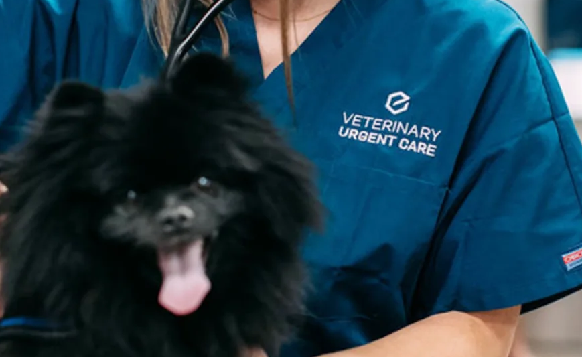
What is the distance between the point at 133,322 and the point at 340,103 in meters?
0.36

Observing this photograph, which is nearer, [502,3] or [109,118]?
[109,118]

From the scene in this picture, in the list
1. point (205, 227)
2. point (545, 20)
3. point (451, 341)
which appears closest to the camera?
point (205, 227)

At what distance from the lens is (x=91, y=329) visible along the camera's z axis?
3.00 ft

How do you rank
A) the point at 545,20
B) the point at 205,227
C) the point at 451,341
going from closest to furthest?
the point at 205,227
the point at 451,341
the point at 545,20

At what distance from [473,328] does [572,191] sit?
18 centimetres

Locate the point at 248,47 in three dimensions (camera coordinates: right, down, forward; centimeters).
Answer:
(-5, -14, 120)

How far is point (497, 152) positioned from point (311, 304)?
9.9 inches

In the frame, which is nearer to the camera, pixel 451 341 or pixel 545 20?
pixel 451 341

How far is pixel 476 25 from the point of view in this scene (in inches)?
46.9

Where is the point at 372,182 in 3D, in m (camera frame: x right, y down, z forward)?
(0.08, 0.00, 1.13)

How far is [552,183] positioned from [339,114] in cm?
24

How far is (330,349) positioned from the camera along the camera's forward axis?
3.73 ft

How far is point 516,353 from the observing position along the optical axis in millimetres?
4264

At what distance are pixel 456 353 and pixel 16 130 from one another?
1.73ft

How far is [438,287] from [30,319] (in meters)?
0.45

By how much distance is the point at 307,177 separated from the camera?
973 mm

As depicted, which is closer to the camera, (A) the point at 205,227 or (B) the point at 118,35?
(A) the point at 205,227

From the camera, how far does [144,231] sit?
88 cm

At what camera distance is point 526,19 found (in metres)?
6.98

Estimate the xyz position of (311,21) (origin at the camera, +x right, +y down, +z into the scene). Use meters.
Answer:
(0.02, -0.18, 1.22)

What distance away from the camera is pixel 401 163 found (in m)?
1.13

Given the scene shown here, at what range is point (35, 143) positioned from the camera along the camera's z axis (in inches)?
36.9
